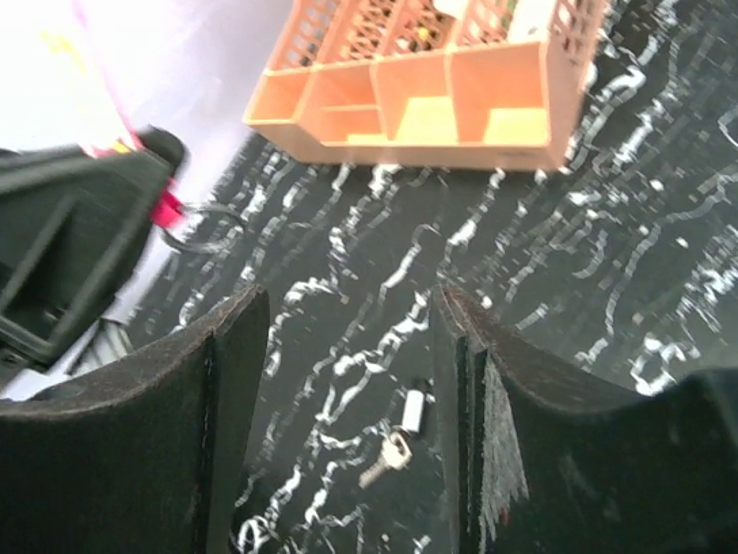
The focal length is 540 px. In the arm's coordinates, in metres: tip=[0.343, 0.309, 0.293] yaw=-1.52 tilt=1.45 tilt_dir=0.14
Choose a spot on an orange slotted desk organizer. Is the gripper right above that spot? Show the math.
Orange slotted desk organizer: at (373, 79)
Spot straight below the gripper: (600, 435)
Offset right in the image ≈ -0.109 m
Offset up in the image ≈ 0.310 m
Image right, in the arm's axes = (cos(yaw), sin(yaw)) = (cos(-1.52), sin(-1.52)) = (0.051, -0.999)
Image up, in the arm's axes = (-sin(yaw), cos(yaw)) = (0.999, 0.051)
Move = offset right · image right + offset up · image up = -0.109 · (0.051, -0.999) + 0.310 · (0.999, 0.051) = (0.304, 0.125) m
Target = tip + move = (0.343, 0.309) + (0.304, 0.125) = (0.647, 0.434) m
Length of the move = √(0.304² + 0.125²) = 0.329 m
Lined up (within 0.02 m)? 0.329 ≥ 0.02, so no
